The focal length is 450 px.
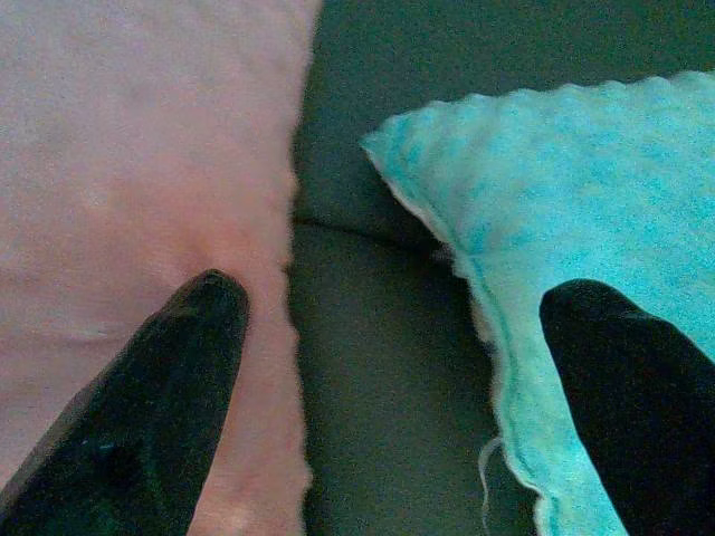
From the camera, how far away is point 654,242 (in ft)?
0.590

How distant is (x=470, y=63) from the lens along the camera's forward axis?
0.995ft

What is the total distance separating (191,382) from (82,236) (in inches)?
2.07

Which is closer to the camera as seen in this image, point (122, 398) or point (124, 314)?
point (122, 398)

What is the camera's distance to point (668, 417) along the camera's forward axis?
0.066m

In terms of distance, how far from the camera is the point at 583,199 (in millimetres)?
191

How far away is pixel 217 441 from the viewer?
87mm

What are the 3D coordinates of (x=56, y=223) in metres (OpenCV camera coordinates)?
(-0.075, -0.010, 0.110)

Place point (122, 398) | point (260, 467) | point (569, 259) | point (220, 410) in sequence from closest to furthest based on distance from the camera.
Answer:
point (122, 398) < point (220, 410) < point (260, 467) < point (569, 259)

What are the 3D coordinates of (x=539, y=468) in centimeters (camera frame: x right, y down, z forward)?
(7.1, 8.0, 17.5)

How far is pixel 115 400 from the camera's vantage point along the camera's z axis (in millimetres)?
62

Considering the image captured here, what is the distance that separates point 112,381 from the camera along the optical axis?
2.52 inches

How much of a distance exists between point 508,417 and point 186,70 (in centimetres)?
17.4

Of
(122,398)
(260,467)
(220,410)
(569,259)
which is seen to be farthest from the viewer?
(569,259)

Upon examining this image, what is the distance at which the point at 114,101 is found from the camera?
11.5 centimetres

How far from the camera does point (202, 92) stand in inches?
5.34

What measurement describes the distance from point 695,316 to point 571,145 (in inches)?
3.49

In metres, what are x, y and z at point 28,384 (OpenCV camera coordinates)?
(-0.064, 0.024, 0.087)

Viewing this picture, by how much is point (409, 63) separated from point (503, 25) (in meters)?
0.100

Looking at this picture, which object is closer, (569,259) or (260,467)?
(260,467)

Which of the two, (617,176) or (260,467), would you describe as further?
(617,176)

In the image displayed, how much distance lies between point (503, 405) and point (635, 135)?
13.8cm

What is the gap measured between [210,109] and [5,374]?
0.087 metres
